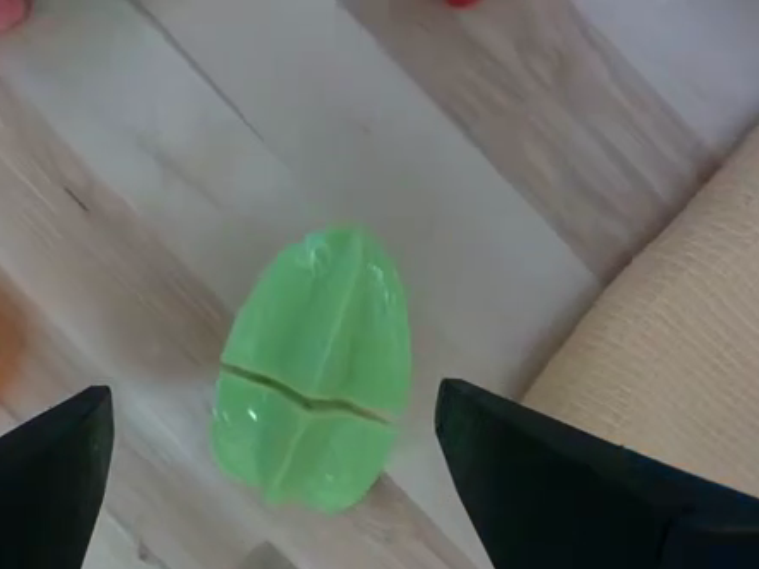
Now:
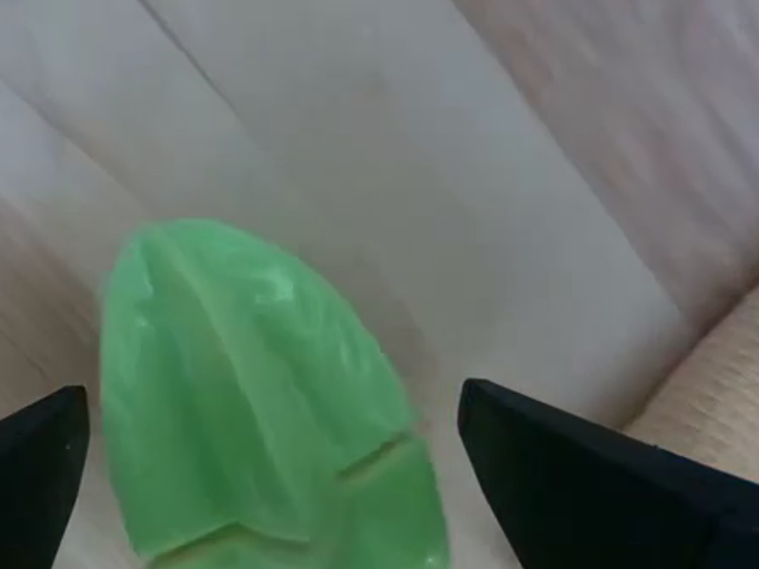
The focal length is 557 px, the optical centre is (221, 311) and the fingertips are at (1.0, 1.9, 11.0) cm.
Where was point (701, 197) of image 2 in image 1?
[594, 189]
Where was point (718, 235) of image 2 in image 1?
[611, 216]
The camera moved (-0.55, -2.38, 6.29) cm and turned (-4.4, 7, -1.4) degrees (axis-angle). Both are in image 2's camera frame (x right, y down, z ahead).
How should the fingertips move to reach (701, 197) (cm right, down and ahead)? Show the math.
Match in image 1: (594, 189)
Lens distortion: small
Corrected for the turn = (594, 189) rotated by (4.4, -7, 1.4) degrees = (511, 162)
Shift in x = 511 − 701 = -190 px
Pixels from centre = 511 − 221 = 290 px
Depth = (focal length × move right − pixels from centre × move ahead) ÷ shift = (557 × (-0.55) − 290 × 6.29) ÷ (-190) = (-306.35 − 1824.1) ÷ (-190) = -2130.45 ÷ (-190) = 11.2 cm
Right of the camera = (x − centre x) × depth ÷ focal length = (701 − 221) × 11.2 ÷ 557 = 9.7 cm
Down from the camera = (y − centre y) × depth ÷ focal length = (197 − 311) × 11.2 ÷ 557 = -2.3 cm
Offset = (right, down, depth) − fingertips = (9.7, -2.3, 11.2) − (1.0, 1.9, 11.0) = (8.7, -4.2, 0.2) cm
If I closed now, would that point be between the fingertips? no
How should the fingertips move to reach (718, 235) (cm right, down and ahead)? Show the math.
Match in image 1: (611, 216)
Lens distortion: small
Corrected for the turn = (611, 216) rotated by (4.4, -7, 1.4) degrees = (524, 188)
Shift in x = 524 − 718 = -194 px
Pixels from centre = 524 − 221 = 303 px
Depth = (focal length × move right − pixels from centre × move ahead) ÷ shift = (557 × (-0.55) − 303 × 6.29) ÷ (-194) = (-306.35 − 1905.87) ÷ (-194) = -2212.22 ÷ (-194) = 11.4 cm
Right of the camera = (x − centre x) × depth ÷ focal length = (718 − 221) × 11.4 ÷ 557 = 10.2 cm
Down from the camera = (y − centre y) × depth ÷ focal length = (235 − 311) × 11.4 ÷ 557 = -1.6 cm
Offset = (right, down, depth) − fingertips = (10.2, -1.6, 11.4) − (1.0, 1.9, 11.0) = (9.2, -3.5, 0.4) cm
If I closed now, would that point be between the fingertips? no
